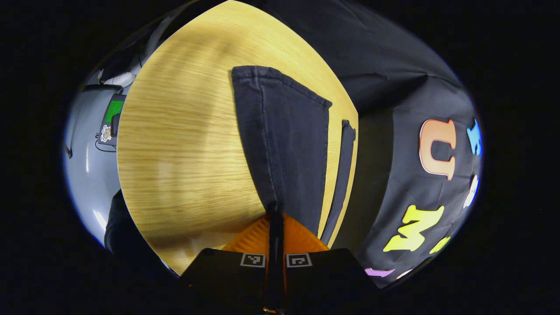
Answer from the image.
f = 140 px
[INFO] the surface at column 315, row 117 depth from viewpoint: 0.179 m
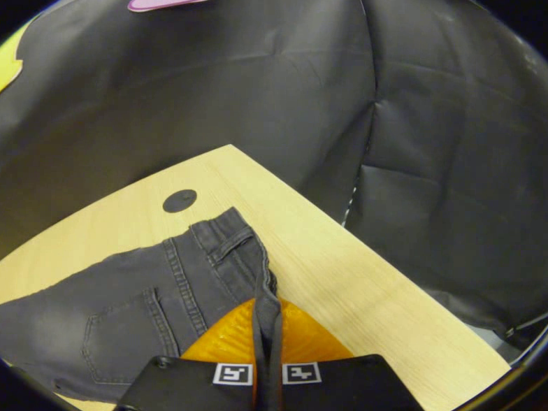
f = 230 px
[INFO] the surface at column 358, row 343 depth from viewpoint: 0.142 m
